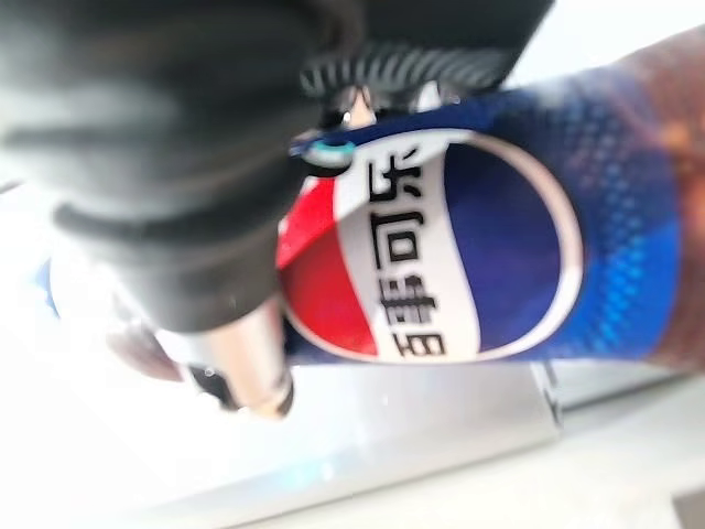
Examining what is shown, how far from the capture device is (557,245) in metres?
0.07

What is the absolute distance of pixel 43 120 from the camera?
0.163 ft

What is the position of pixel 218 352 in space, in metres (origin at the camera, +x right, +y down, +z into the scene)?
(-0.029, 0.018, 0.086)

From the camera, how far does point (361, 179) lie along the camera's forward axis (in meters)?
0.09

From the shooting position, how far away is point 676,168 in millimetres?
67

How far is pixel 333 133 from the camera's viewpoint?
0.10 metres

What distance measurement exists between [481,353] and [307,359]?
0.162 feet

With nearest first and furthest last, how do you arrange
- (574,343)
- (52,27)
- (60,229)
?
(52,27) → (60,229) → (574,343)

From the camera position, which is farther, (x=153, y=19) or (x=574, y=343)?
(x=574, y=343)

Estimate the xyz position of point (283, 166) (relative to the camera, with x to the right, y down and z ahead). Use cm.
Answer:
(-1.0, -2.2, 6.7)

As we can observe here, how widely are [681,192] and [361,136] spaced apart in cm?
7.1

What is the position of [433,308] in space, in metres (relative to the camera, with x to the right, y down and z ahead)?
(0.025, 0.007, 0.089)

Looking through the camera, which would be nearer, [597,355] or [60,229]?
[60,229]

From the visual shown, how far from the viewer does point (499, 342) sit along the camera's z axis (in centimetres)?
8.5

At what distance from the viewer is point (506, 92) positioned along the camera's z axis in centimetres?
8.8

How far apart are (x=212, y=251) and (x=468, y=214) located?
58 mm

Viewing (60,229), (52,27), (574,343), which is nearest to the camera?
(52,27)

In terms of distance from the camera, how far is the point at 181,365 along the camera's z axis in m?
0.09

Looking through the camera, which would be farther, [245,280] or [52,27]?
[245,280]

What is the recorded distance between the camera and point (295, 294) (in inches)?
3.86

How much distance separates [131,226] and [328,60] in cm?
4.8

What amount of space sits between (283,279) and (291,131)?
0.04m
